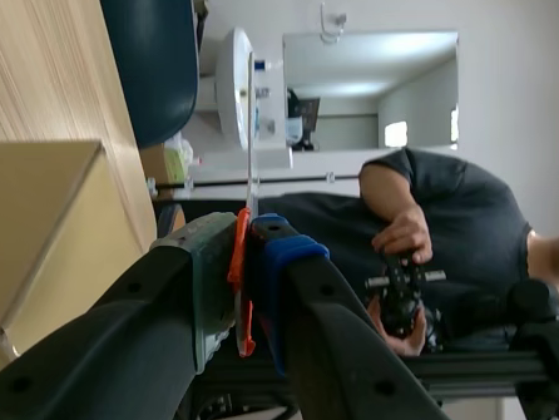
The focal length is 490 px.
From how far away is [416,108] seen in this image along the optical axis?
297.4cm

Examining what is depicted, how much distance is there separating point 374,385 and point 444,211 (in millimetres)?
1107

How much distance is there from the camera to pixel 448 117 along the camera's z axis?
266.7 centimetres

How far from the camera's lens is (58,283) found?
0.159 meters

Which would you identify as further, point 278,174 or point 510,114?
point 510,114

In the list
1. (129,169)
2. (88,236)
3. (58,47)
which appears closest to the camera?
(88,236)

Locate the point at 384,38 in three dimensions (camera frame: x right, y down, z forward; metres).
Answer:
(0.554, -0.908, 2.588)

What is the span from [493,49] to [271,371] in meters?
2.316

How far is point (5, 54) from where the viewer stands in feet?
1.038

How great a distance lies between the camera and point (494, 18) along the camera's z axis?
2524 millimetres

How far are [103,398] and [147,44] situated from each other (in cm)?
54.3

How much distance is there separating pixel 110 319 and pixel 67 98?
14.68 inches

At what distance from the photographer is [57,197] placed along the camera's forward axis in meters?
0.173

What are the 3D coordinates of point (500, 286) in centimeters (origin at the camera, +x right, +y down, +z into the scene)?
(49.0, 17.0, 106.4)

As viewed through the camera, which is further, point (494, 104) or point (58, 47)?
point (494, 104)

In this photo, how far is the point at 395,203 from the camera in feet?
3.379

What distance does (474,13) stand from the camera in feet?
8.298

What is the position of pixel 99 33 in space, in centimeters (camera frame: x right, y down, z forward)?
(-17.3, -17.0, 47.7)

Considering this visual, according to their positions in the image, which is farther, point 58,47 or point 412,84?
point 412,84

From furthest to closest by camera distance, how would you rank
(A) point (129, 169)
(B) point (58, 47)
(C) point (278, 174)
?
(C) point (278, 174) > (A) point (129, 169) > (B) point (58, 47)

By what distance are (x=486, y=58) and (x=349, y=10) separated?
767mm

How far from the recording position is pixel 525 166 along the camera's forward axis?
2.581 metres

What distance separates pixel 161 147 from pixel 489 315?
1484 millimetres
